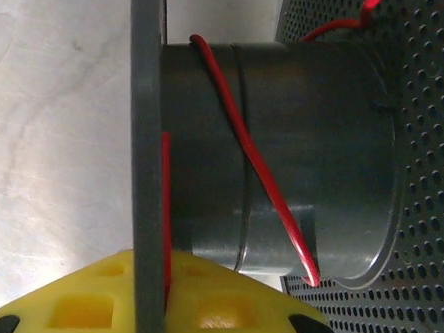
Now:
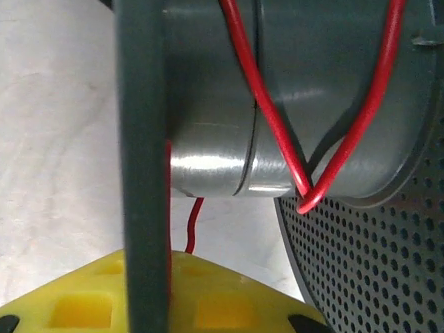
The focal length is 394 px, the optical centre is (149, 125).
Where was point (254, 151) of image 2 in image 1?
moved
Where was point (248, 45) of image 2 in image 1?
moved
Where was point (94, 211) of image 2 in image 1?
[59, 197]
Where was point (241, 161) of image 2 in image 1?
moved
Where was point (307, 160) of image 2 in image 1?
moved
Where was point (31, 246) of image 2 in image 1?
out of view
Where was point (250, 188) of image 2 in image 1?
moved
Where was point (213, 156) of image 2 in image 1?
moved
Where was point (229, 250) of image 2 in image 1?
hidden
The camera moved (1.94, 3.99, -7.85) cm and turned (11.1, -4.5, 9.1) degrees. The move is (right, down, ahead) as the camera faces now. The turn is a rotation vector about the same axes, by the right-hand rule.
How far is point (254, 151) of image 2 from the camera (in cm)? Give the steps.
Match in image 1: it moved, so can't triangulate
Estimated depth ≈ 9.1 cm
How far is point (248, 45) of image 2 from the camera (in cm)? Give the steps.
Match in image 1: it moved, so can't triangulate
Estimated depth ≈ 8.2 cm
